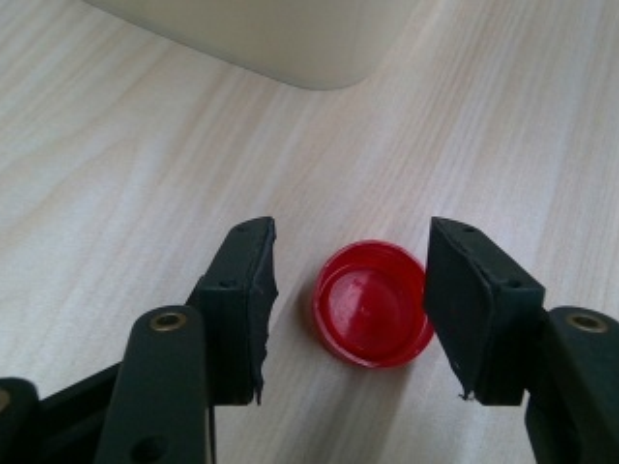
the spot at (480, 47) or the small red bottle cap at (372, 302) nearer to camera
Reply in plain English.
The small red bottle cap at (372, 302) is closer.

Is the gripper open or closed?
The gripper is open.

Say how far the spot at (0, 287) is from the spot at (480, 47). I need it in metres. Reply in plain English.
Best guess: 0.182 m.

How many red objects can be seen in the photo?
Just one

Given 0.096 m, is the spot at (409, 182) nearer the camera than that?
no

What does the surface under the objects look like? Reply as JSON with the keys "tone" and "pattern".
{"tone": "light", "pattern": "wood grain"}

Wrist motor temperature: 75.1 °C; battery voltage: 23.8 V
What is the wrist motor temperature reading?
The wrist motor temperature is 75.1 °C.

